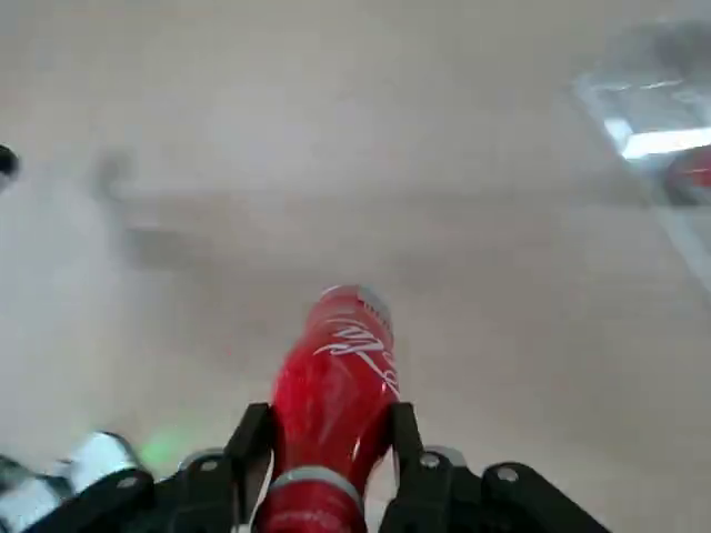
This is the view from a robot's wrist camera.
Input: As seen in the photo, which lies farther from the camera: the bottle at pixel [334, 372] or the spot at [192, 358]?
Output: the spot at [192, 358]
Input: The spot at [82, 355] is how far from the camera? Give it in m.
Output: 0.658 metres
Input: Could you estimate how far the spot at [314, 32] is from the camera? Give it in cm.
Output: 53.8 centimetres
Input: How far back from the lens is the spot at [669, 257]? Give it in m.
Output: 0.425 metres
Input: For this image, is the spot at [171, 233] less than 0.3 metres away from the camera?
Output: no
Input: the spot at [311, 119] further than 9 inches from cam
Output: yes
